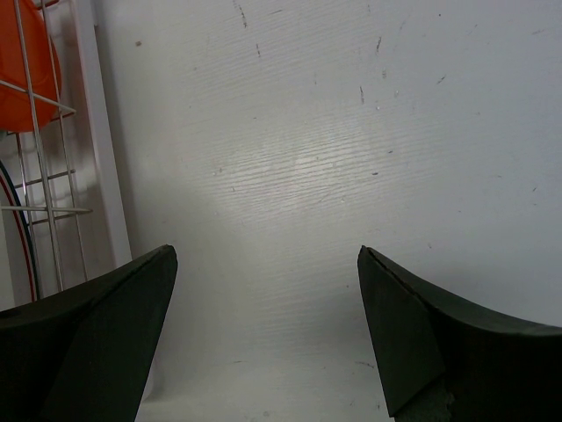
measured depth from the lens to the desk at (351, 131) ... 29.5 cm
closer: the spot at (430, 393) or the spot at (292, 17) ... The spot at (430, 393)
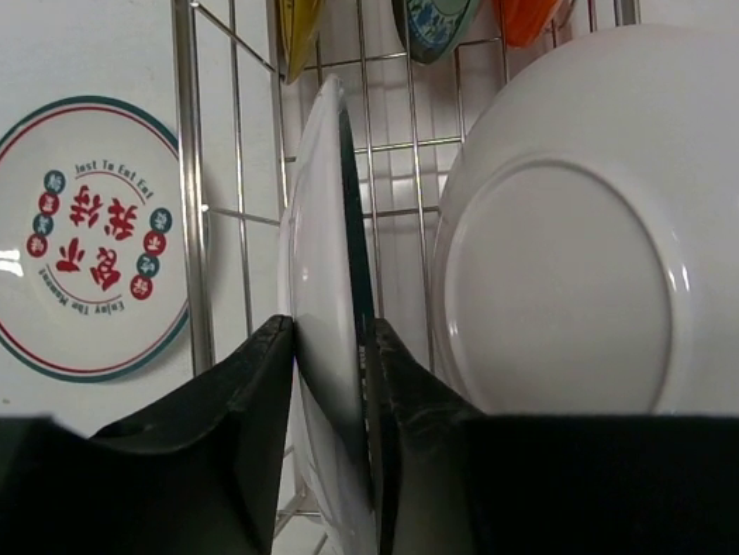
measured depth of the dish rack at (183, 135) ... 22.4 cm
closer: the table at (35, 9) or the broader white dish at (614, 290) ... The broader white dish
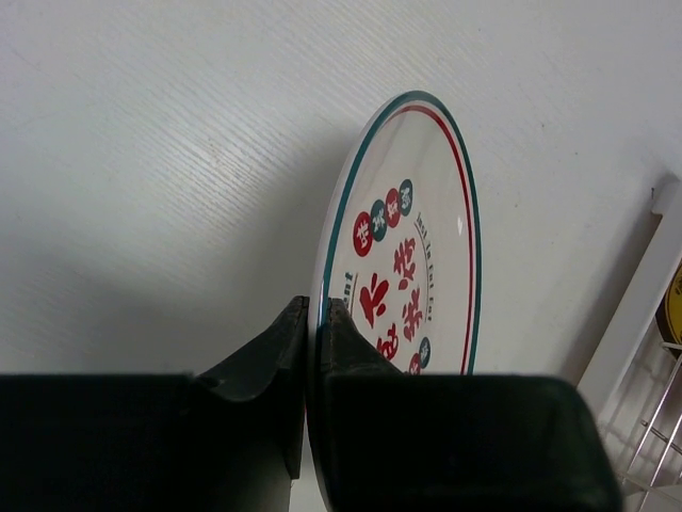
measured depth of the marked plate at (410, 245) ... 19.7 cm
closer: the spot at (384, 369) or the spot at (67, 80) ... The spot at (384, 369)
